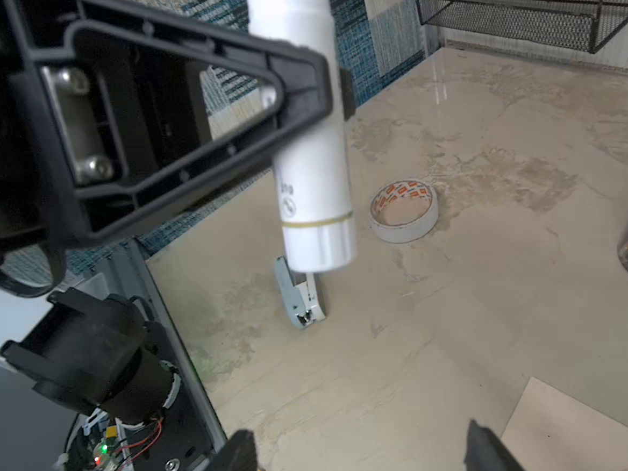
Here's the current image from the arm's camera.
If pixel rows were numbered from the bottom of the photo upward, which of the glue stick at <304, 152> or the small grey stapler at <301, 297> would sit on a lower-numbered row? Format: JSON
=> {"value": "the small grey stapler"}
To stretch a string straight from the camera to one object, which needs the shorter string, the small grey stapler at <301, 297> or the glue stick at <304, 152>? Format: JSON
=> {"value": "the glue stick"}
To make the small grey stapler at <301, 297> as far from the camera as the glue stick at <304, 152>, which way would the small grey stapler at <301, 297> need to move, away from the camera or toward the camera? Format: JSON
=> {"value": "toward the camera"}
